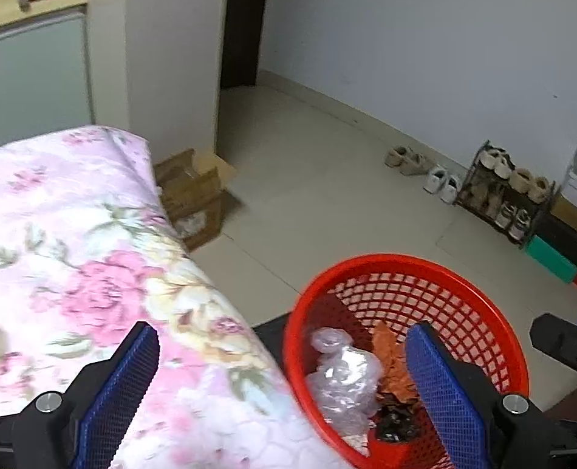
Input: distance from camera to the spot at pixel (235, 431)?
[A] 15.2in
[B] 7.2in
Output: B
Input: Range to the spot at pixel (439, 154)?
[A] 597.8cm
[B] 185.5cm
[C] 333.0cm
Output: B
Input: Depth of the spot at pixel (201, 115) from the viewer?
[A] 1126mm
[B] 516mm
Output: A
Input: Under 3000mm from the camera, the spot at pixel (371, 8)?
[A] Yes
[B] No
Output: A
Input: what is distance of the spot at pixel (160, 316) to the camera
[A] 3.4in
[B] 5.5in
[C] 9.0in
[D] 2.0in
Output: C
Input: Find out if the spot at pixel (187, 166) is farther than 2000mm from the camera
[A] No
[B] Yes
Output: A
